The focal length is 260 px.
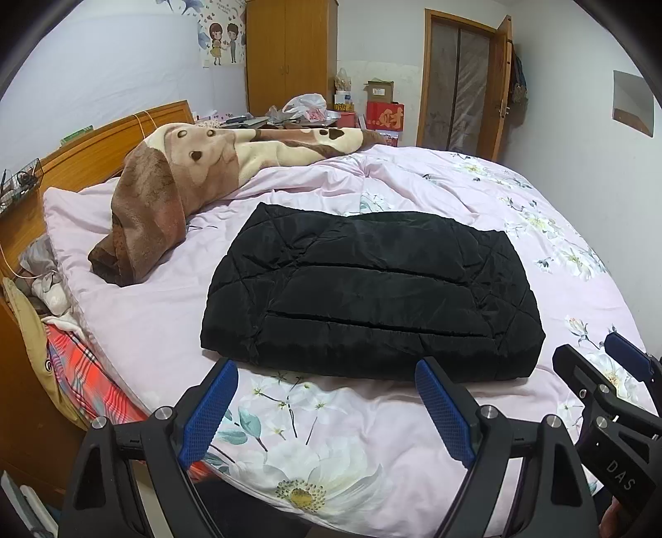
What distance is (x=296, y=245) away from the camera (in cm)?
37.6

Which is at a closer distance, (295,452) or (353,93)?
(295,452)

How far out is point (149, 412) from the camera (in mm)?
254

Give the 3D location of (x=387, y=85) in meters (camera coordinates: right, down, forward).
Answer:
(0.617, -2.129, 1.973)

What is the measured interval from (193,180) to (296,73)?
205.6 cm

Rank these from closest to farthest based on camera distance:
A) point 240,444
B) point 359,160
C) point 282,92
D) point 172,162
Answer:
1. point 240,444
2. point 172,162
3. point 359,160
4. point 282,92

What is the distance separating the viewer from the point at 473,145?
247.8cm

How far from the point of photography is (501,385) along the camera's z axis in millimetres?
294

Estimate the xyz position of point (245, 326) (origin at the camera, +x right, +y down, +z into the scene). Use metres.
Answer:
(-0.109, 0.049, 0.320)

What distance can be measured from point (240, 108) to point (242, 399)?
259.0cm

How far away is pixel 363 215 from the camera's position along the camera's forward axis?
0.391 meters

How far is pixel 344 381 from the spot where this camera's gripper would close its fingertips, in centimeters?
20.3

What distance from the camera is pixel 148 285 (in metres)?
0.453

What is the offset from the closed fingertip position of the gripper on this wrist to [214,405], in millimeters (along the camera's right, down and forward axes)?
(-44, 10, -46)

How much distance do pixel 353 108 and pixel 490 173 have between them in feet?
6.526

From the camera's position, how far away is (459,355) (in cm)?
27.1

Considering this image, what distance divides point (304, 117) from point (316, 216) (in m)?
1.805

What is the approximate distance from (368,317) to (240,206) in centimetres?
59.3

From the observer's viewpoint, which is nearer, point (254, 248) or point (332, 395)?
point (332, 395)

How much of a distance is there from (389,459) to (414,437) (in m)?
0.043

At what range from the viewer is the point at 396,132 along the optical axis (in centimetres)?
230.8

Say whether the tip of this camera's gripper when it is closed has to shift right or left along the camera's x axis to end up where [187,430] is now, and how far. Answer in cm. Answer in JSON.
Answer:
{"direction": "left", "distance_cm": 4.5}

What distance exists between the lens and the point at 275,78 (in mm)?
1778

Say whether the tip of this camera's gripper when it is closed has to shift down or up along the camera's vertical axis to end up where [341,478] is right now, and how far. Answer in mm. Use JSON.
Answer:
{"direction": "down", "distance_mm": 170}

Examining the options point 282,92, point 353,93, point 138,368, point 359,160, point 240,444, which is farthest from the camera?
point 353,93

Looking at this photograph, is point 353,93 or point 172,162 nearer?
point 172,162

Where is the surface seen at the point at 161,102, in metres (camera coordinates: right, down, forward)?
(-1.037, -1.163, 0.991)
